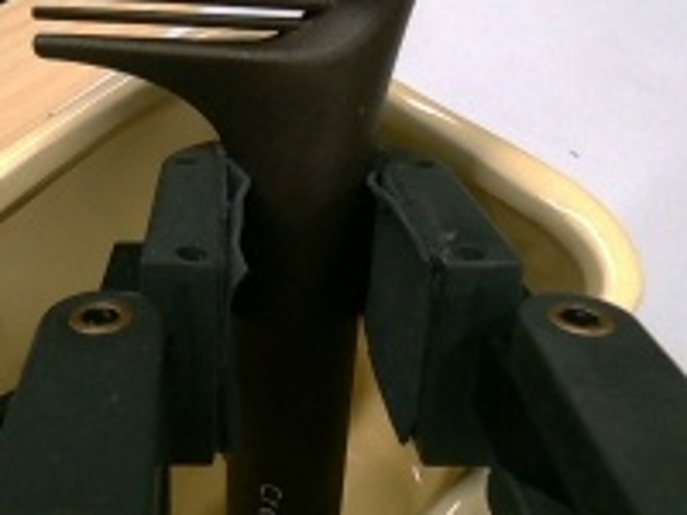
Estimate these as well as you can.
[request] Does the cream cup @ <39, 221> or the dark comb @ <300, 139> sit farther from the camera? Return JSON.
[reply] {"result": "cream cup"}
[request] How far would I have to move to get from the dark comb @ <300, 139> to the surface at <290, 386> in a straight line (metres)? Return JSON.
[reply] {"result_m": 0.033}
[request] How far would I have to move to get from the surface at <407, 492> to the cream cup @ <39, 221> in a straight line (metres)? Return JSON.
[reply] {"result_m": 0.115}
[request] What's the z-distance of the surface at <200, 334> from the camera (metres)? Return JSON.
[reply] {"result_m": 0.075}
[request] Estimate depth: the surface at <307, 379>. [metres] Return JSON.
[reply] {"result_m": 0.098}
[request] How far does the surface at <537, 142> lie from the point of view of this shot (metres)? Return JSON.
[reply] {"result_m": 0.258}
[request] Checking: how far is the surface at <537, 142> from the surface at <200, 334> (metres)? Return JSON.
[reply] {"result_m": 0.205}
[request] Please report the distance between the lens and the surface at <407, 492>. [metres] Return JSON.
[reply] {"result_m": 0.187}
